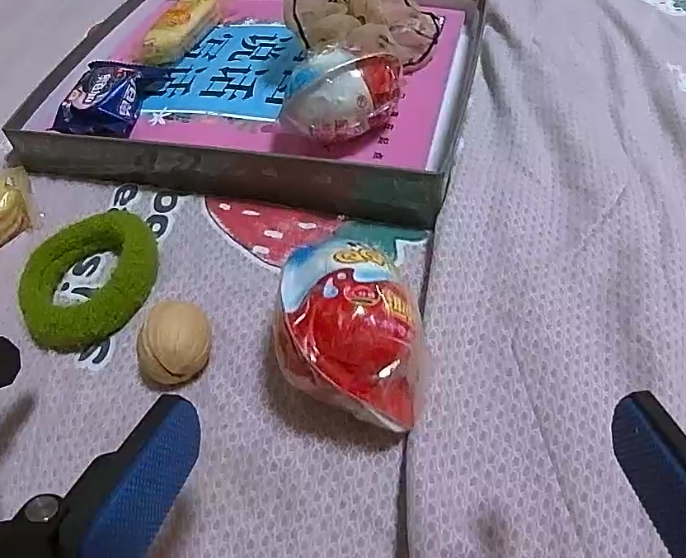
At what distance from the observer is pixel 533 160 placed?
0.255 meters

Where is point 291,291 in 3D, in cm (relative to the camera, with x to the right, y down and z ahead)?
(-1.7, 0.4, 16.6)

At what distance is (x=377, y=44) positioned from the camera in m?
0.289

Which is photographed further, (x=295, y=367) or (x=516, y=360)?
(x=516, y=360)

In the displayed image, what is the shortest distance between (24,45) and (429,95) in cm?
42.2

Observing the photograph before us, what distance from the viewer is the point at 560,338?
19.1cm

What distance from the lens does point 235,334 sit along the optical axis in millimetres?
210

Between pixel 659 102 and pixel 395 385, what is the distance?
273 mm

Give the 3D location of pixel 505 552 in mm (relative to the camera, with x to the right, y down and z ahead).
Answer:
(50, 91, 142)

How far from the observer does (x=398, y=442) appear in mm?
175

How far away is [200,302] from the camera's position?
22.2cm

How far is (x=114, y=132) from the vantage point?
0.974 ft

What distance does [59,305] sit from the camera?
0.754 feet

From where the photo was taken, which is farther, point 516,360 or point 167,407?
point 516,360

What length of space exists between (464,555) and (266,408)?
90 mm

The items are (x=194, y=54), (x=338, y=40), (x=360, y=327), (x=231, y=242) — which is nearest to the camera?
(x=360, y=327)

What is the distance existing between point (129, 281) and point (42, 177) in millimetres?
154

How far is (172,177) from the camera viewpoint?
0.272m

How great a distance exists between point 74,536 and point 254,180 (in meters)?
0.208

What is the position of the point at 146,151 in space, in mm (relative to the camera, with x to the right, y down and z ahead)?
(-110, -68, 259)

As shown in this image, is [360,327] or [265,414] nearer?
[360,327]

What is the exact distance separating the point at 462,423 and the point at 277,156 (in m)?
0.147

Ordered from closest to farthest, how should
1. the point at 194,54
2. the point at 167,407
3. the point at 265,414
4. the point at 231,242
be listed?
the point at 167,407 < the point at 265,414 < the point at 231,242 < the point at 194,54
